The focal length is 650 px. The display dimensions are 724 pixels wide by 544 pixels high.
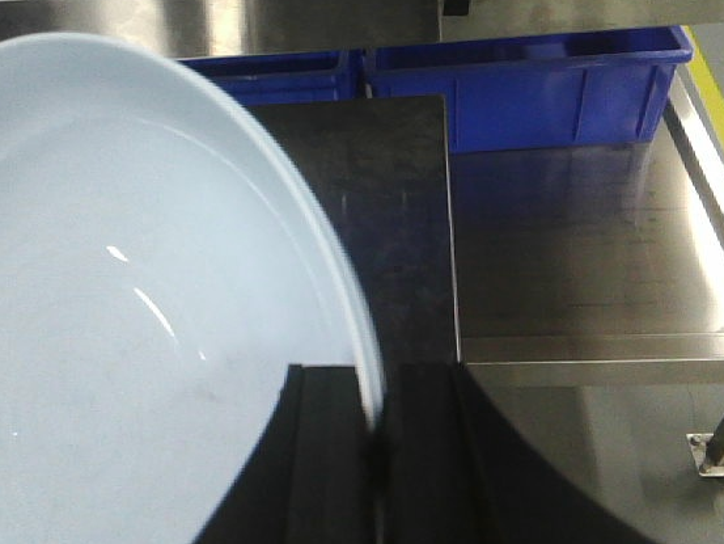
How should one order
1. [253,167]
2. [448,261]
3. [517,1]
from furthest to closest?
[517,1] → [448,261] → [253,167]

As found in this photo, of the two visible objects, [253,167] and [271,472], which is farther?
[253,167]

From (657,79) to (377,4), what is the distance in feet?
2.24

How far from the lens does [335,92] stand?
959mm

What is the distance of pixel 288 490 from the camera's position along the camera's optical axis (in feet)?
0.28

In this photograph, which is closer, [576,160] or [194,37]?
[194,37]

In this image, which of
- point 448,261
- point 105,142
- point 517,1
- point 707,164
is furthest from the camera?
point 707,164

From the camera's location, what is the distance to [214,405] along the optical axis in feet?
0.52

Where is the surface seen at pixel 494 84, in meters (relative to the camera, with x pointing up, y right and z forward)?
(0.289, 0.204, 0.987)

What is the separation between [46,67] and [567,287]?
832 millimetres

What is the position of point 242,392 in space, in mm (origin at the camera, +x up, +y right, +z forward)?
(-28, -28, 154)

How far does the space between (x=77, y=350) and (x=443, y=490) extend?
0.12 meters

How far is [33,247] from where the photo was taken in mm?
171

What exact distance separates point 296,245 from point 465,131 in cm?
96.5

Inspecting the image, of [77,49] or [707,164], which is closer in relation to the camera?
[77,49]

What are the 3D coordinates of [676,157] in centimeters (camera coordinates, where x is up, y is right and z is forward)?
(18.4, 50.4, 103.6)

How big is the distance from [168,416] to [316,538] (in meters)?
0.09

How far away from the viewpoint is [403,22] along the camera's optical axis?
469 mm

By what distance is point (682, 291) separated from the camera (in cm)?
86.7

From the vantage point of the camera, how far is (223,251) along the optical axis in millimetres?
157

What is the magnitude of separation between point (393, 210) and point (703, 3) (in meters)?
0.27

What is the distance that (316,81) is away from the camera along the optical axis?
942 mm

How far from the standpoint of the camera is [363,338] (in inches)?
4.32
